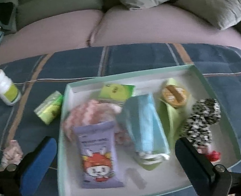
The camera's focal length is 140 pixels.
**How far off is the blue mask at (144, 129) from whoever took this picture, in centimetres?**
approximately 18.0 cm

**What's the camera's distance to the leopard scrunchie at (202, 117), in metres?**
approximately 0.206 m

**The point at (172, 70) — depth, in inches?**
approximately 11.6 in

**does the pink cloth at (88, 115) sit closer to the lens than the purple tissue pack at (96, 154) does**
no

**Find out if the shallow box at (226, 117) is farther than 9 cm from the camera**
yes

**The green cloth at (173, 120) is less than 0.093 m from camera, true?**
no

